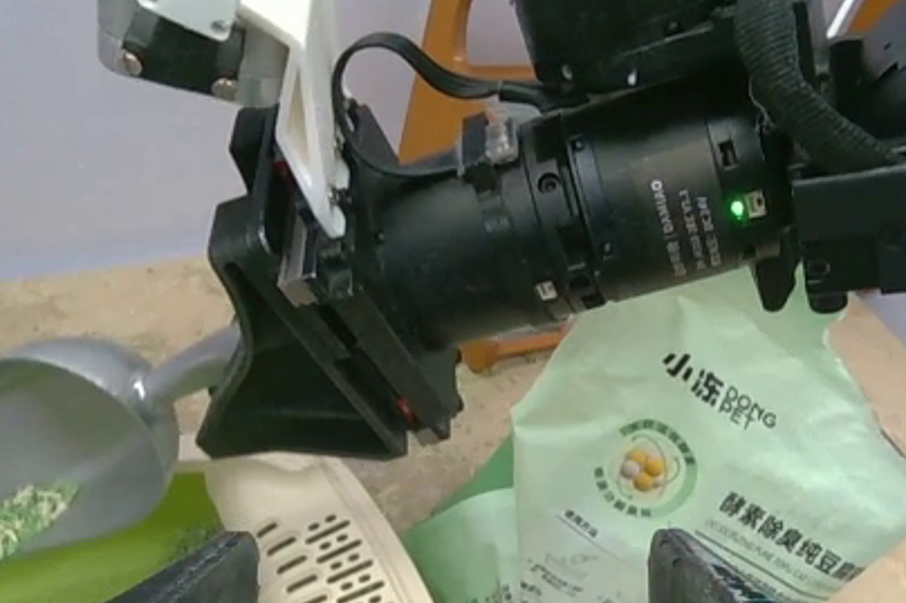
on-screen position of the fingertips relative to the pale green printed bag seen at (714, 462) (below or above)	below
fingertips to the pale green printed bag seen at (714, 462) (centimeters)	28.4
